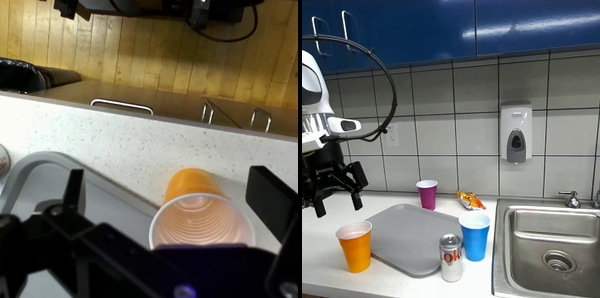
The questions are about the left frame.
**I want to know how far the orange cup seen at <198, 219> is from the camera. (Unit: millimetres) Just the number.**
376

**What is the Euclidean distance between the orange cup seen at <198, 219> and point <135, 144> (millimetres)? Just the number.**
119

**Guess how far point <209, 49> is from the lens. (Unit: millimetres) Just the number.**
1145

